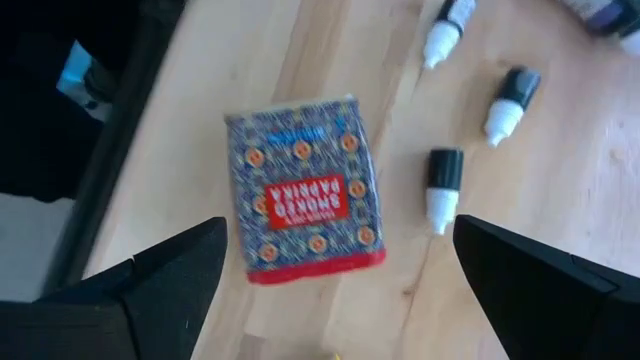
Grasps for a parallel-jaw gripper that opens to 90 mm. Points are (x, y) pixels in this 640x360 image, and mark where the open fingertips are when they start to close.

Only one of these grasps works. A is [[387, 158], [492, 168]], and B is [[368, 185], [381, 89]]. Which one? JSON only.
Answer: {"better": "A", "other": "misses"}

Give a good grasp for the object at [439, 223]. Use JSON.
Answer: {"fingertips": [[406, 189], [472, 194]]}

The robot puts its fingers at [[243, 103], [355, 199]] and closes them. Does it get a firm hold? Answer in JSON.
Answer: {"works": false, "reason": "finger_hits_object"}

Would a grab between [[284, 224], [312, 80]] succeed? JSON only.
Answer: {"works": false, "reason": "finger_hits_object"}

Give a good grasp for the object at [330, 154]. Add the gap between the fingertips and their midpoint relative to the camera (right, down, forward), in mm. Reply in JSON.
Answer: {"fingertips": [[224, 206], [385, 179]], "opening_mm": 90, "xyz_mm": [-7, 8, 180]}

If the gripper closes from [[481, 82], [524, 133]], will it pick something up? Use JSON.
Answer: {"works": true}

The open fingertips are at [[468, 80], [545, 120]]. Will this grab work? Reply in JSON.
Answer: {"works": true}

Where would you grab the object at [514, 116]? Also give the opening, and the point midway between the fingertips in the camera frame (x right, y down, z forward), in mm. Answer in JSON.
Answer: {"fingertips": [[473, 97], [530, 125]], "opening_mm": 39, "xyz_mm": [112, -41, 198]}

